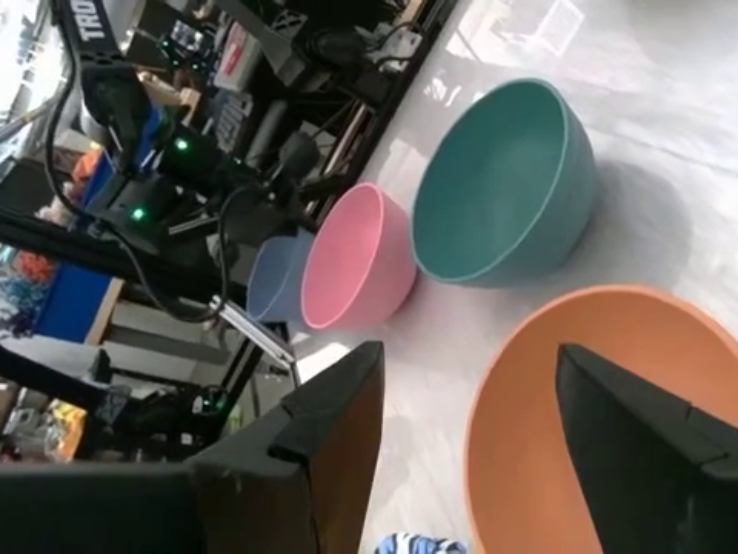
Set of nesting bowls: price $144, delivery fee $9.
The orange bowl near column 531, row 460 to pixel column 718, row 125, how far? No need to be exact. -> ~9 in
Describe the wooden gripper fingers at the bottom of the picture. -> The fingers are black and don't look wooden
At what distance from the camera does the orange bowl near column 531, row 460 appear? No need to be exact. -> ~10 in
Depth of pixel column 240, row 368 from the viewer? No need to be exact. -> ~33 in
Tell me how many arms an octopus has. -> An octopus has eight arms.
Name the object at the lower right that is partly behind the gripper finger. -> An orange bowl
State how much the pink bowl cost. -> Can't tell from the photo
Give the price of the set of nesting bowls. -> The set of nesting bowls costs $144.
